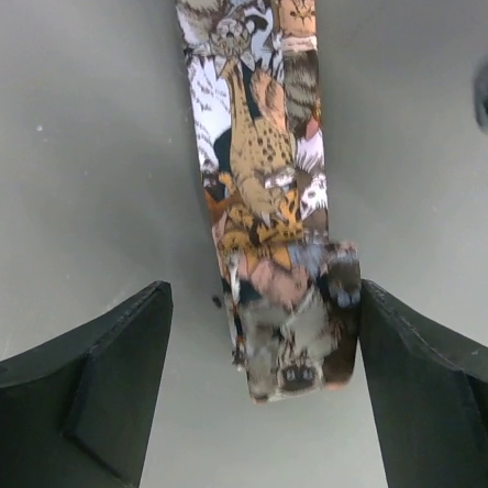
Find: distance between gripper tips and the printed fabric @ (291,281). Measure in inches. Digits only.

1.4

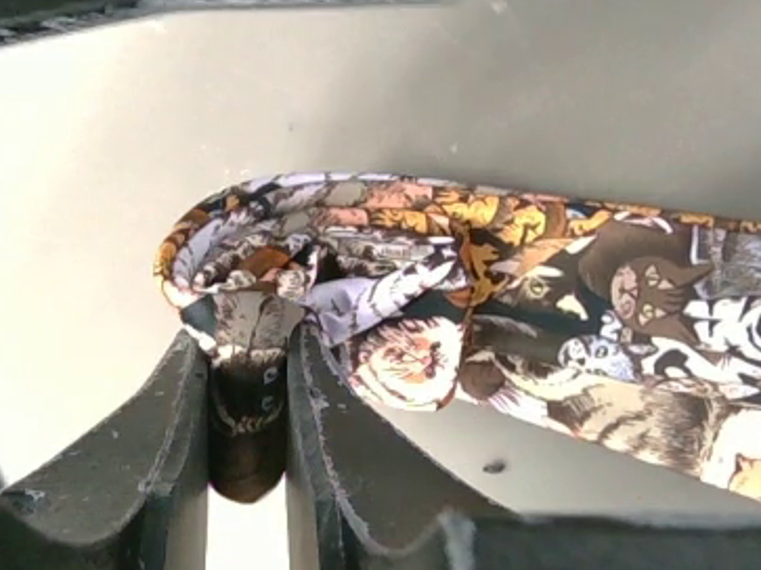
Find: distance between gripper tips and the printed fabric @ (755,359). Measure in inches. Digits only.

3.3

